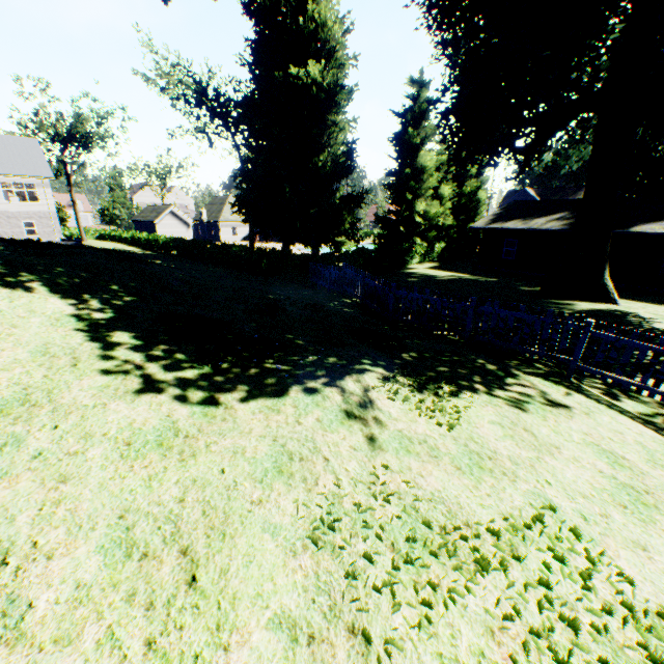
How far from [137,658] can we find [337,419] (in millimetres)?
2901

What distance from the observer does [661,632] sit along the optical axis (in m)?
2.56

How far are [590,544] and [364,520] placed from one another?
2.29 meters

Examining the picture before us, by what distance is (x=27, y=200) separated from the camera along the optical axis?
126ft

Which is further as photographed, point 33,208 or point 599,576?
point 33,208

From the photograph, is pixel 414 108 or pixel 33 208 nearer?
pixel 414 108

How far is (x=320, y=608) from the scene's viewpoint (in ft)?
7.95

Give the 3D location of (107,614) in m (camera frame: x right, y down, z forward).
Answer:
(-1.49, 1.88, 2.20)

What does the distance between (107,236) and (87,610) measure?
223 ft

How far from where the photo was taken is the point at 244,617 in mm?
2309

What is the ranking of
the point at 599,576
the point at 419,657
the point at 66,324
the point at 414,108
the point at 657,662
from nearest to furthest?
the point at 419,657, the point at 657,662, the point at 599,576, the point at 66,324, the point at 414,108

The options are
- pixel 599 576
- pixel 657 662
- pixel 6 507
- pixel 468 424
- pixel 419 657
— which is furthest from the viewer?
pixel 468 424

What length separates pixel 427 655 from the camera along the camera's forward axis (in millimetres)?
2227

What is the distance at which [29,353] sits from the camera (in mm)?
5047

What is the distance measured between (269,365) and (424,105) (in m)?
31.9

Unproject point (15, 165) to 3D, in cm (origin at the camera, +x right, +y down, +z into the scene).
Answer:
(-3285, -1726, 3441)

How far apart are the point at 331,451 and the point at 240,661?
1.99 m

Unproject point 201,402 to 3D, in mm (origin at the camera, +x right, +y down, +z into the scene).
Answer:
(-1802, 969, 4594)

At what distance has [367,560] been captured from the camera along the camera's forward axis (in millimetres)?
2771

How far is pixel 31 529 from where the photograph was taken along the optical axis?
2.62m

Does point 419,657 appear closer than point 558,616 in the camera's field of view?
Yes

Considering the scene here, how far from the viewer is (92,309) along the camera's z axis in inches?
270

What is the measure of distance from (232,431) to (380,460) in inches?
71.8
